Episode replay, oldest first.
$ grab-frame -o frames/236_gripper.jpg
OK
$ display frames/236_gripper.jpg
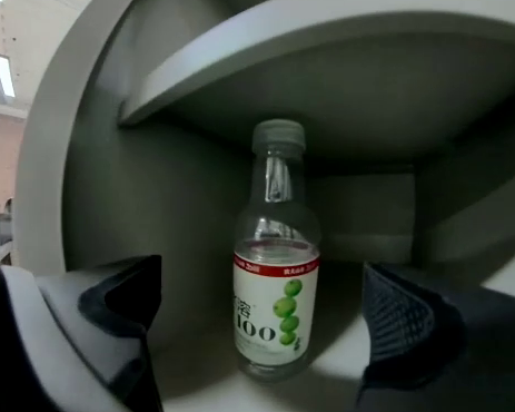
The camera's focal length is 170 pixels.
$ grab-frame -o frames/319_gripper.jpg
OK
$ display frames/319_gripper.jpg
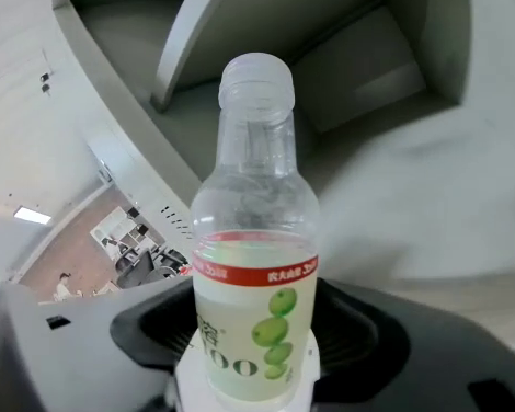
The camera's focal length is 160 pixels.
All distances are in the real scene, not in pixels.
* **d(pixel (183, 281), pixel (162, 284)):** 1.1 cm
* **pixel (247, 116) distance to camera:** 6.9 cm
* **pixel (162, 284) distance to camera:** 6.7 cm
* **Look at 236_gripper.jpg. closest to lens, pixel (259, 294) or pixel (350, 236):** Pixel (259, 294)
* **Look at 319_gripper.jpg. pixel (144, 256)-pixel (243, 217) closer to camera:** Pixel (243, 217)
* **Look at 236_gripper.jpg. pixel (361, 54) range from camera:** 5.1 cm
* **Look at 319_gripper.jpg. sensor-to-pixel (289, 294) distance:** 6.0 cm
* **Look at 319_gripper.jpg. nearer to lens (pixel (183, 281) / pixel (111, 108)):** Pixel (183, 281)
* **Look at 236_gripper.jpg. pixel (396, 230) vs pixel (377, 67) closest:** Pixel (377, 67)
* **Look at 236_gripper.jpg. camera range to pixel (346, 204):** 32.7 cm
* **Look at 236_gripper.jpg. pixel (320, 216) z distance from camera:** 35.7 cm
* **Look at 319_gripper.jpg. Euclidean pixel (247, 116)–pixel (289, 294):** 7.7 cm
